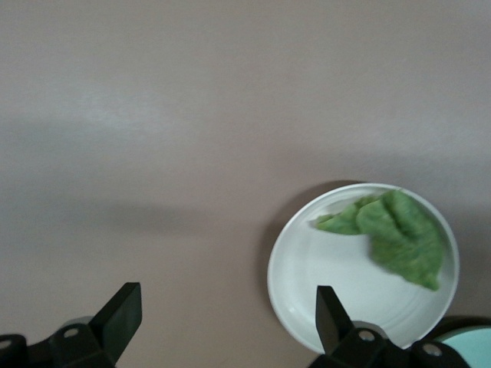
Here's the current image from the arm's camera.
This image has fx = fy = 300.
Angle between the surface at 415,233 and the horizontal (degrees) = 15
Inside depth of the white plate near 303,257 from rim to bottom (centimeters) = 1.9
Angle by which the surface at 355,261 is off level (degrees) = 1
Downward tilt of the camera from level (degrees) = 82
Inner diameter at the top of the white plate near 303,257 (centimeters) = 19.2
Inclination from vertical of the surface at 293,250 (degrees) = 71
